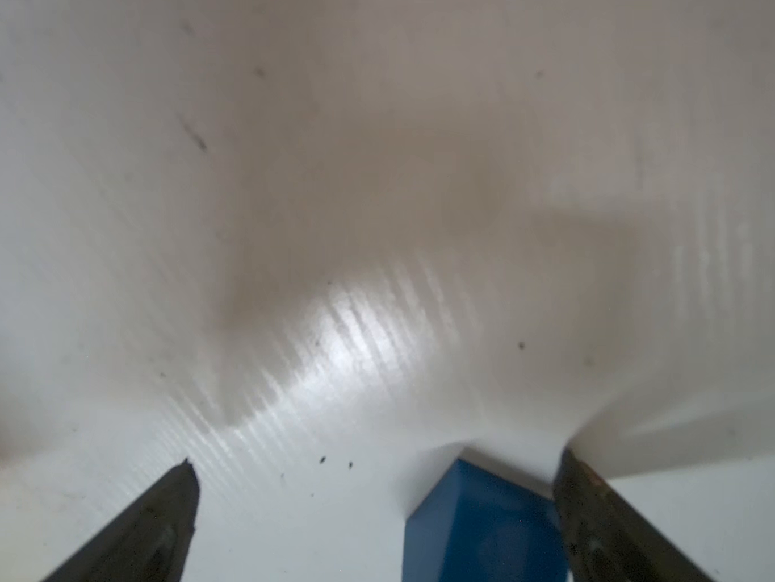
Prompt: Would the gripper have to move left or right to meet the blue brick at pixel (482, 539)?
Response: right

